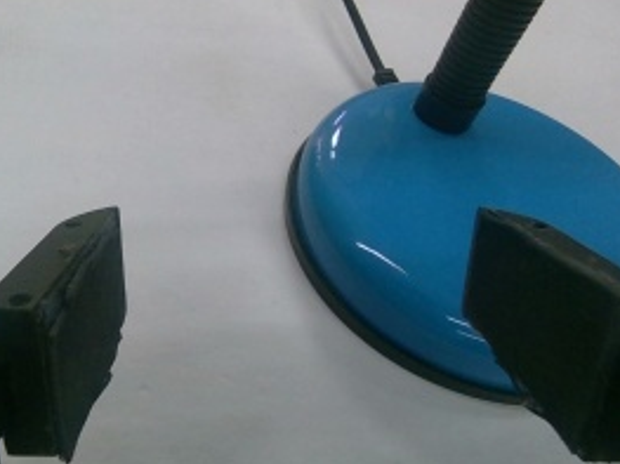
<question>Point [126, 36] vs point [227, 316]: is the first one nearer the camera?</question>
<answer>no</answer>
<question>What's the distance to point [281, 427] from the camera position? Measure in m. Just the number.</question>
<answer>0.14</answer>
<question>For the log: distance between point [227, 316] and point [260, 399]? Measure in m. Just the number.</question>
<answer>0.03</answer>
<question>Which one is closer to the lens, point [569, 370] or point [260, 399], in this image?</question>
<answer>point [569, 370]</answer>
<question>Give the depth of point [90, 439] relative to the camera. Measure in m. Just the number.</question>
<answer>0.12</answer>
